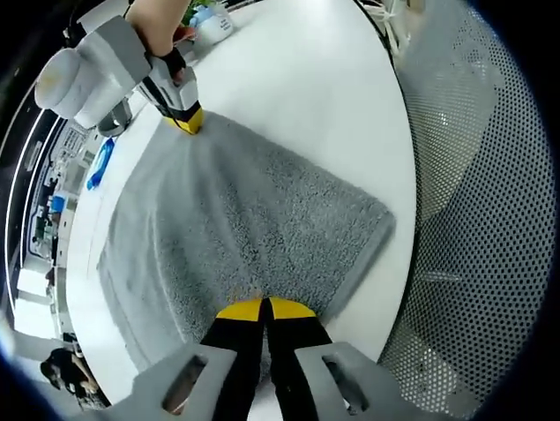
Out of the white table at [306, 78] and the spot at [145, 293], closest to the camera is the spot at [145, 293].
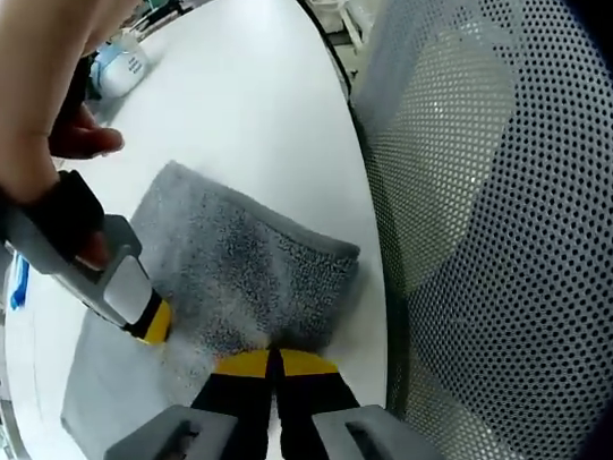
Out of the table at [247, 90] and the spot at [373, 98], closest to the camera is the spot at [373, 98].
